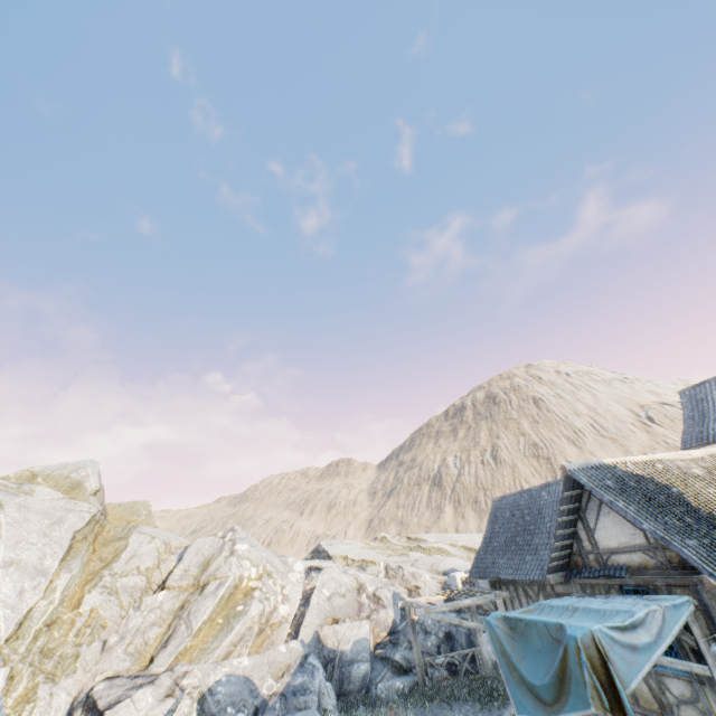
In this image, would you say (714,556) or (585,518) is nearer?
(714,556)

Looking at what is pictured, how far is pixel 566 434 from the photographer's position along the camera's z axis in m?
73.2

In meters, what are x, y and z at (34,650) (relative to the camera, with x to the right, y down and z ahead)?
(-12.38, 11.19, 13.69)

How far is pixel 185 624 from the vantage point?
604 inches

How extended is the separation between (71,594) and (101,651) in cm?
292

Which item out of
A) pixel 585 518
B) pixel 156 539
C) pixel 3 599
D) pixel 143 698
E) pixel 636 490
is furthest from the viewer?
pixel 156 539

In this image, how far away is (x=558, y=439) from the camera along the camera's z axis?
2874 inches

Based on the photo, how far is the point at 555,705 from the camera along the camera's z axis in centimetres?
739

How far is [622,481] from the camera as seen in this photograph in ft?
34.2

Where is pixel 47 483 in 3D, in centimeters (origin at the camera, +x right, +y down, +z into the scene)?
(-1749, 709, 2017)

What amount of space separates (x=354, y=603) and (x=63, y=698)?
12.3 meters

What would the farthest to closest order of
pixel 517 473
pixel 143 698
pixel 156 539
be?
pixel 517 473 → pixel 156 539 → pixel 143 698

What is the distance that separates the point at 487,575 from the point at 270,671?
364 inches

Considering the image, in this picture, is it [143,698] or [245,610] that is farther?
[245,610]

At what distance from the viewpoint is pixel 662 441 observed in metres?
63.6

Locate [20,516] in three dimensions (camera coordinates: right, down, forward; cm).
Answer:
(-1577, 740, 1673)

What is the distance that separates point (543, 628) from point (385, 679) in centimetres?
1047

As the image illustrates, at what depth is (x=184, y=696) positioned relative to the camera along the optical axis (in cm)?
1266

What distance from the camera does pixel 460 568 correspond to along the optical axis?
2444 cm

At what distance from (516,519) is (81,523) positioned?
21520 mm

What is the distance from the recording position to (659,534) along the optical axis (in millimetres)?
8445

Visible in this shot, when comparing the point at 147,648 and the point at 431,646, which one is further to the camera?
the point at 431,646

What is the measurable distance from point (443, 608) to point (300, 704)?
594 centimetres
